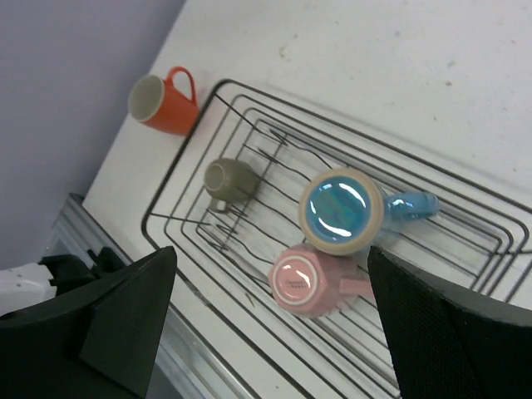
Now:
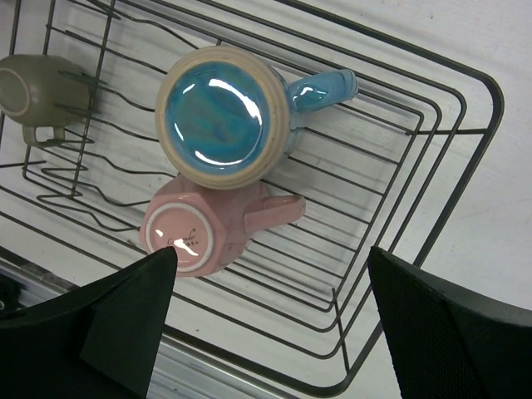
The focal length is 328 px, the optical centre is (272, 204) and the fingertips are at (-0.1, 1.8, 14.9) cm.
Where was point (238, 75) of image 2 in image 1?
[356, 185]
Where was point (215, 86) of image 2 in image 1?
[341, 189]
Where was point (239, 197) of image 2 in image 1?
[341, 266]
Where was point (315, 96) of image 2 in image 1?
[405, 206]
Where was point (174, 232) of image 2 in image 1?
[292, 275]
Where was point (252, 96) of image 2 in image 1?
[362, 199]
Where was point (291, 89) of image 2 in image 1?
[388, 199]
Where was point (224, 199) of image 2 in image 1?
[329, 263]
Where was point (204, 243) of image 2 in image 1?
[309, 288]
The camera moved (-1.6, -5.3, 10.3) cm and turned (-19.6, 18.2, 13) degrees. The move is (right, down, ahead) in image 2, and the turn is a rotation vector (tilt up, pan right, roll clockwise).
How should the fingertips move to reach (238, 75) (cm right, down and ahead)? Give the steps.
Match in image 1: (356, 185)
Lens distortion: small
Without the rotation = (356, 185) rotated by (19.6, -18.2, -13) degrees = (232, 60)
Parallax in y = 60 - 75 = -15 px
Pixels from centre = 60 - 204 = -144 px
Depth = (focal length × move down - pixels from centre × move ahead) / parallax = (328 × (-5.3) - (-144) × 10.3) / (-15) = (-1738.4 - (-1483.2)) / (-15) = -255.2 / (-15) = 17.0 cm
Right of the camera = (x - centre x) × depth / focal length = (238 - 272) × 17.0 / 328 = -1.8 cm
Down from the camera = (y - centre y) × depth / focal length = (75 - 204) × 17.0 / 328 = -6.7 cm
Offset = (right, down, depth) - fingertips = (-1.8, -6.7, 17.0) - (-0.1, 1.8, 14.9) = (-1.7, -8.5, 2.1) cm
Between the fingers? no
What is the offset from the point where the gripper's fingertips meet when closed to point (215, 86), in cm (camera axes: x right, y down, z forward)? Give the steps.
Match in image 1: (341, 189)
Lens distortion: small
Without the rotation = (341, 189) rotated by (19.6, -18.2, -13) degrees = (218, 67)
Parallax in y = 67 - 86 = -19 px
Pixels from centre = 67 - 204 = -137 px
Depth = (focal length × move down - pixels from centre × move ahead) / parallax = (328 × (-5.3) - (-137) × 10.3) / (-19) = (-1738.4 - (-1411.1)) / (-19) = -327.3 / (-19) = 17.2 cm
Right of the camera = (x - centre x) × depth / focal length = (215 - 272) × 17.2 / 328 = -3.0 cm
Down from the camera = (y - centre y) × depth / focal length = (86 - 204) × 17.2 / 328 = -6.2 cm
Offset = (right, down, depth) - fingertips = (-3.0, -6.2, 17.2) - (-0.1, 1.8, 14.9) = (-2.9, -8.0, 2.3) cm
Between the fingers? no
